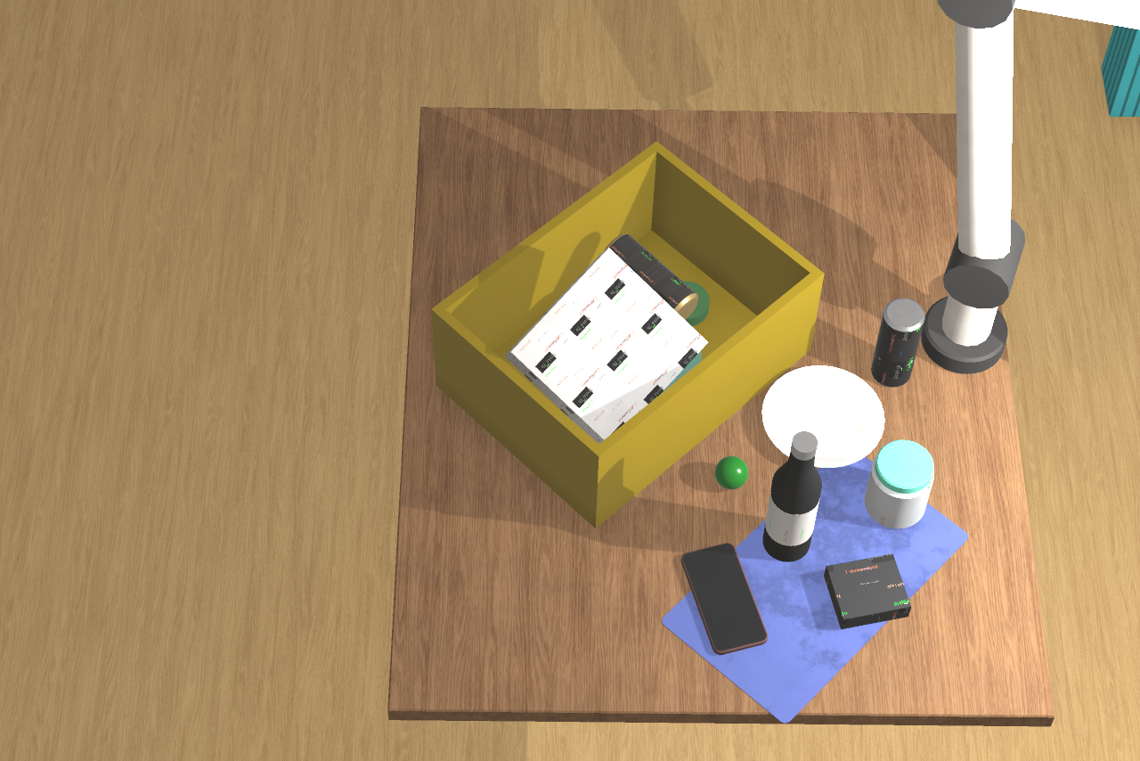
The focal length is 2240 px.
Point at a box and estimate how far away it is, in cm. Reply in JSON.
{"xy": [867, 591], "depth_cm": 275.0}
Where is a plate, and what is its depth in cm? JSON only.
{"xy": [825, 413], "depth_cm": 292.2}
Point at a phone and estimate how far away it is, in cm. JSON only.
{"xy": [724, 599], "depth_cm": 276.1}
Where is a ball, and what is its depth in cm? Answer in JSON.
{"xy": [731, 472], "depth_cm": 282.9}
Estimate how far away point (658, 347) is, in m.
2.77
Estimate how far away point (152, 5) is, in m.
4.60
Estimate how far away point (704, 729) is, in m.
3.71
